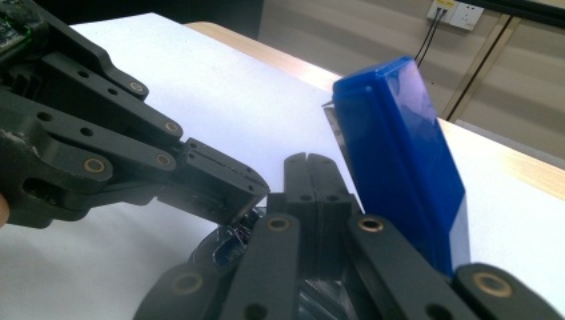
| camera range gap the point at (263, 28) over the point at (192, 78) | 1235 mm. |
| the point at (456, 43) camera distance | 1133 mm. |
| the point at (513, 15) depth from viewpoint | 998 mm. |
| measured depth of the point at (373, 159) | 72 mm. |
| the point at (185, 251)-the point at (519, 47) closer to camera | The point at (185, 251). |
